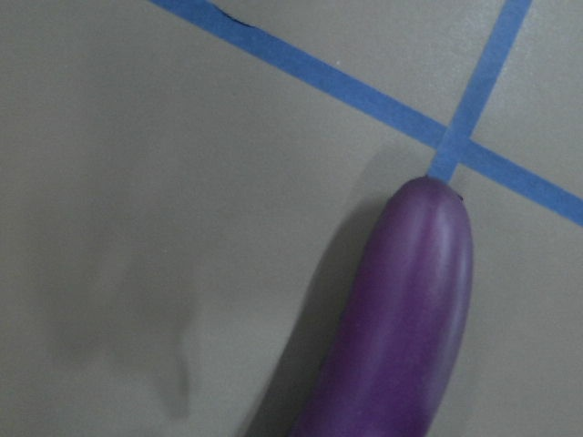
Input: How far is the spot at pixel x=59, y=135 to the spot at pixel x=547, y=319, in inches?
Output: 7.9 in
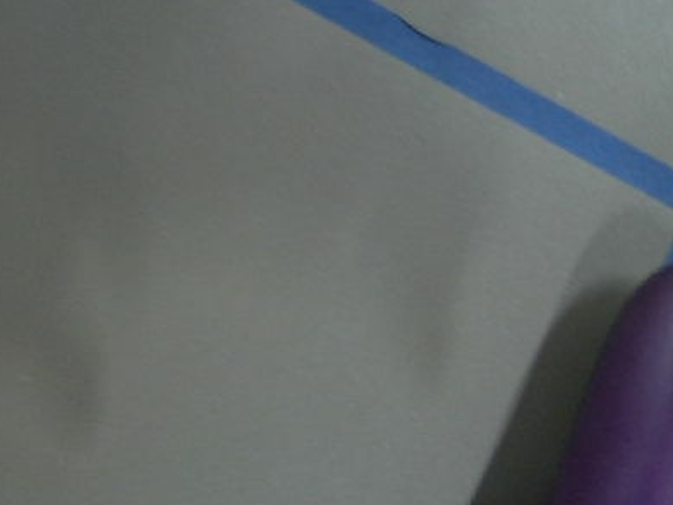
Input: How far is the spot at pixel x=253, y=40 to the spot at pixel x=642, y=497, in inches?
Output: 6.3 in
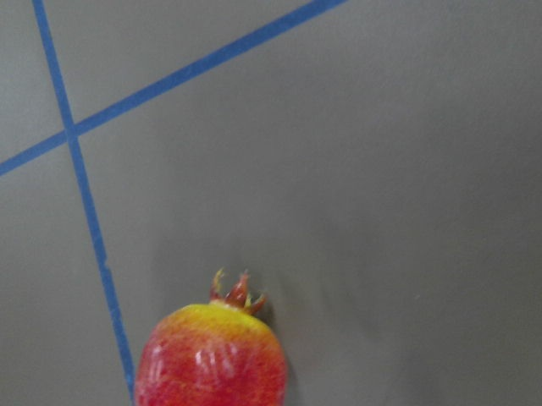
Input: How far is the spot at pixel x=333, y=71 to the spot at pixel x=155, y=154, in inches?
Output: 5.2 in
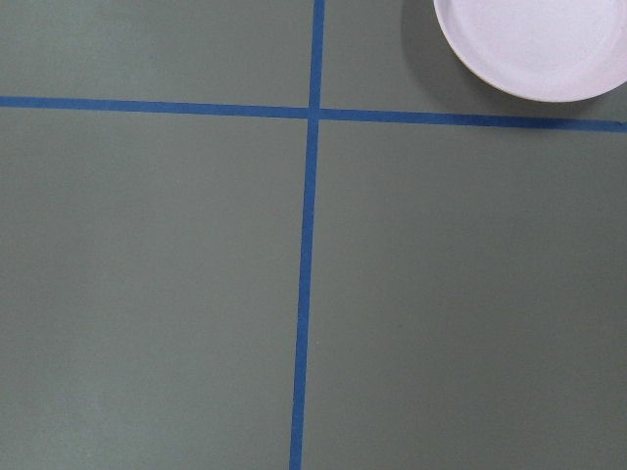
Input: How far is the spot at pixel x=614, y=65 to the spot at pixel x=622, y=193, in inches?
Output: 4.2 in
